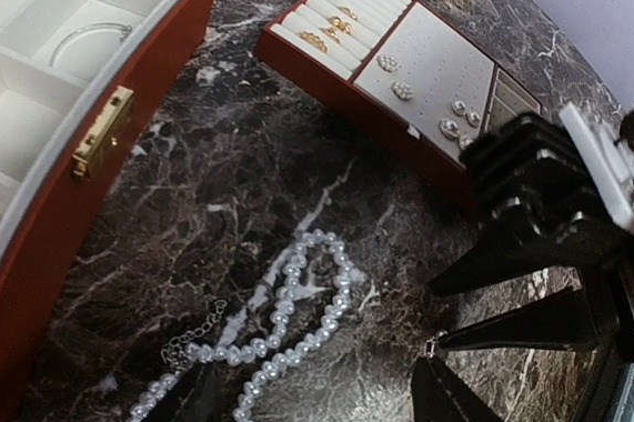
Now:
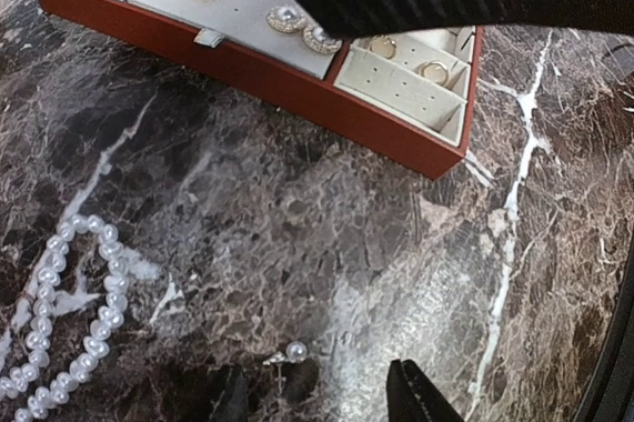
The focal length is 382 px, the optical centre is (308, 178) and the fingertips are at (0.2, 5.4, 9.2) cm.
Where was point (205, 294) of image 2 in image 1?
[392, 295]
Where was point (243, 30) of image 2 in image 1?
[428, 130]
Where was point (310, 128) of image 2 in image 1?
[445, 200]
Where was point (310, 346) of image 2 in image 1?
[446, 333]
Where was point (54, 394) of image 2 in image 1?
[290, 359]
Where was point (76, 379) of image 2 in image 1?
[313, 346]
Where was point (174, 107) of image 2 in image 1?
[369, 168]
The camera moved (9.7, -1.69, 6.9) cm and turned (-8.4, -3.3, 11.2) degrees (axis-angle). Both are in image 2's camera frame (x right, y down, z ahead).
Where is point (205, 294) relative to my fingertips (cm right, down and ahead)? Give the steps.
Same point in image 1: (392, 295)
Lens distortion: small
With the camera's turn undone = (392, 295) rotated by (8.4, 3.3, -11.2) degrees = (428, 217)
Disparity in x = 428 - 205 = 223 px
Pixels from centre = 428 - 308 = 120 px
Depth = (focal length × move right - pixels from centre × move ahead) / disparity = (382 × 9.7 - 120 × 6.9) / 223 = (3705.4 - 828) / 223 = 2877.4 / 223 = 12.9 cm
Right of the camera ≈ -3.7 cm
Down from the camera ≈ 4.2 cm
From the fingertips = (right, down, depth) - fingertips = (-3.7, 4.2, 12.9) - (0.2, 5.4, 9.2) = (-3.9, -1.2, 3.7) cm
Between the fingers? no
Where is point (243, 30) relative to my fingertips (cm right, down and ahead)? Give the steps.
Same point in image 1: (428, 130)
Lens distortion: small
With the camera's turn undone = (428, 130) rotated by (8.4, 3.3, -11.2) degrees = (439, 44)
Disparity in x = 439 - 243 = 196 px
Pixels from centre = 439 - 308 = 131 px
Depth = (focal length × move right - pixels from centre × move ahead) / disparity = (382 × 9.7 - 131 × 6.9) / 196 = (3705.4 - 903.9) / 196 = 2801.5 / 196 = 14.3 cm
Right of the camera ≈ -2.6 cm
Down from the camera ≈ -5.9 cm
From the fingertips = (right, down, depth) - fingertips = (-2.6, -5.9, 14.3) - (0.2, 5.4, 9.2) = (-2.8, -11.3, 5.1) cm
Between the fingers? no
